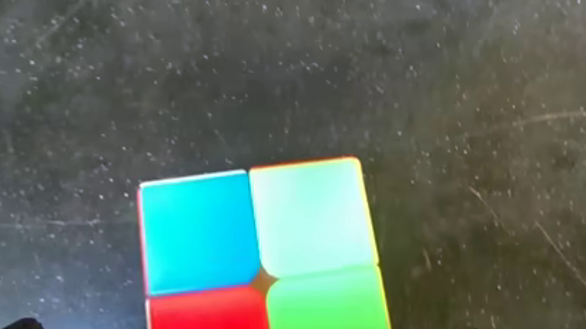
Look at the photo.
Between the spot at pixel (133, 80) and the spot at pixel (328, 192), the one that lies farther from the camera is the spot at pixel (133, 80).
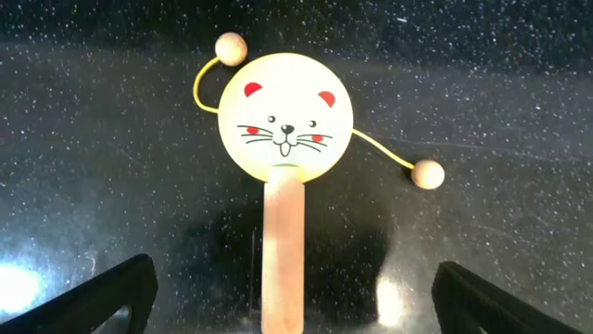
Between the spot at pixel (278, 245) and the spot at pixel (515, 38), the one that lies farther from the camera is the spot at pixel (515, 38).
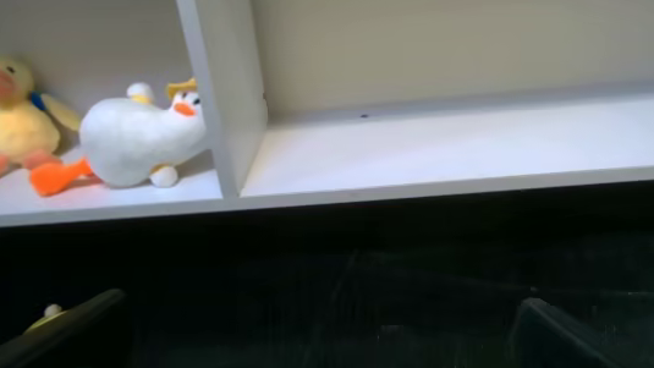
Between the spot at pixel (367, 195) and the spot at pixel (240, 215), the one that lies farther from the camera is the spot at pixel (240, 215).
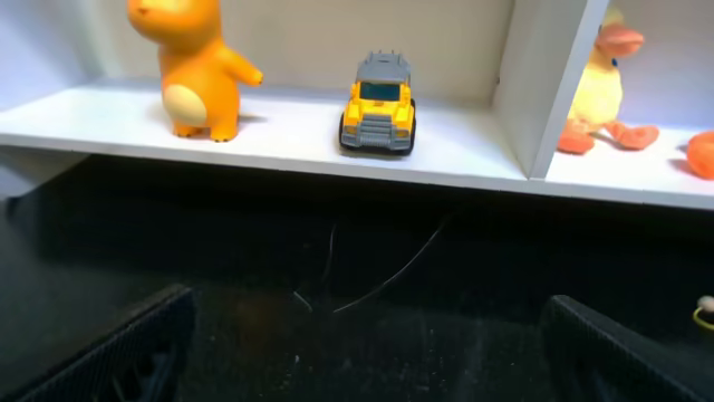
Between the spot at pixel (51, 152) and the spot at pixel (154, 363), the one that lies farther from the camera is the spot at pixel (51, 152).
